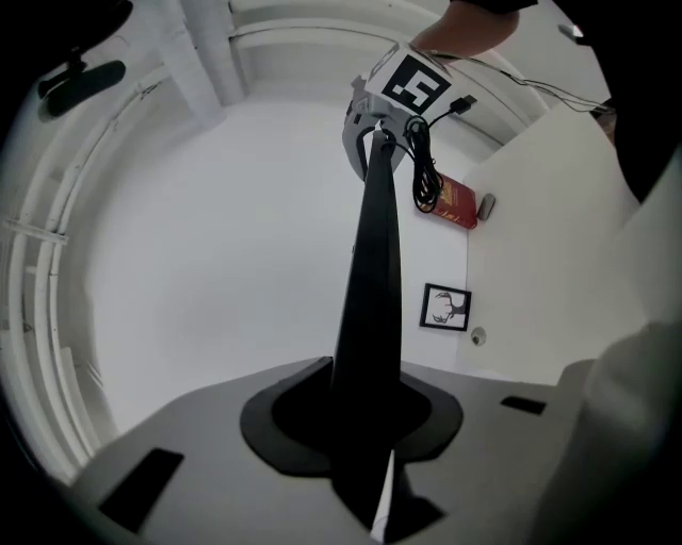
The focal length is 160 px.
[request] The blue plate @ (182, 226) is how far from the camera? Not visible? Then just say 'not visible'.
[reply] not visible
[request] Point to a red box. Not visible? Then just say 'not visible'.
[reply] (455, 202)
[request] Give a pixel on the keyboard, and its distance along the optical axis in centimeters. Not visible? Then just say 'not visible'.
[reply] not visible
